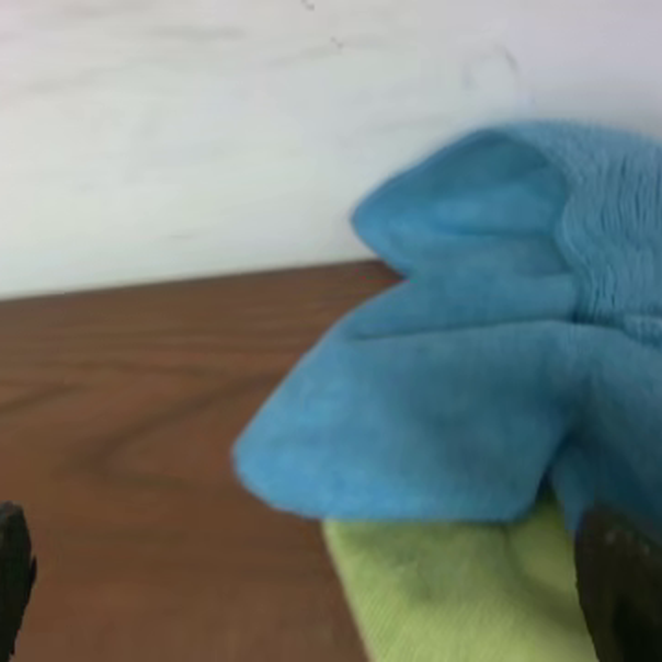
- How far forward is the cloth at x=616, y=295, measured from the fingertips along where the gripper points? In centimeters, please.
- 15.1 cm forward.
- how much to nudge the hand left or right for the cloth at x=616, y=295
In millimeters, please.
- About 128 mm right, I think.
